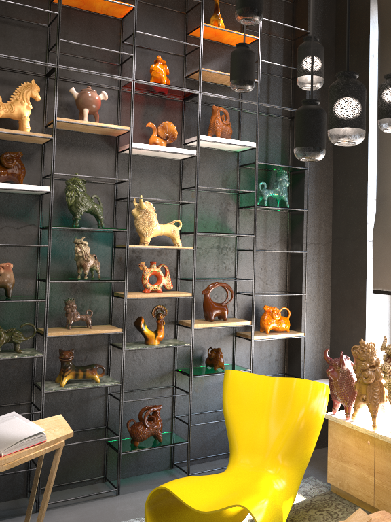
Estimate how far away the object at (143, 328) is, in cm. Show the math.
Endpoints: (156, 305), (156, 345)
Real size ≈ 27.5 cm
Size in pixels = 345 - 305 = 40 px
Focal length ≈ 600 px
Distance from the camera = focal length * real size / size in pixels = 600 * 27.5 / 40 = 412.5 cm
